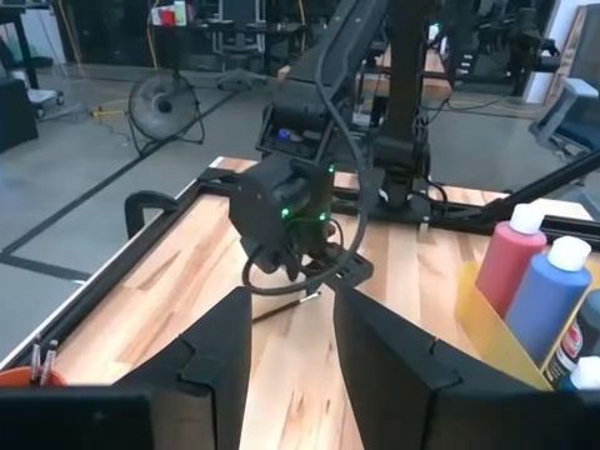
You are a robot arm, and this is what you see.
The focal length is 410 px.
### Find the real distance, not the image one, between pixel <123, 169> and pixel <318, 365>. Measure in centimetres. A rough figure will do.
285

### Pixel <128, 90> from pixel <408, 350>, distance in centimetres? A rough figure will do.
503

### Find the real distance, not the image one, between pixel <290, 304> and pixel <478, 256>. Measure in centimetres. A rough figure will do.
32

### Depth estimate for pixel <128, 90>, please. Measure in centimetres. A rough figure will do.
443

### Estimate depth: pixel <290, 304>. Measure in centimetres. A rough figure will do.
53

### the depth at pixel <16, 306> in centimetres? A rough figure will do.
163

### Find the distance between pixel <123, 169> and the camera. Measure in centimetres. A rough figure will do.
290

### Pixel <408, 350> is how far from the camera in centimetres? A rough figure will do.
7

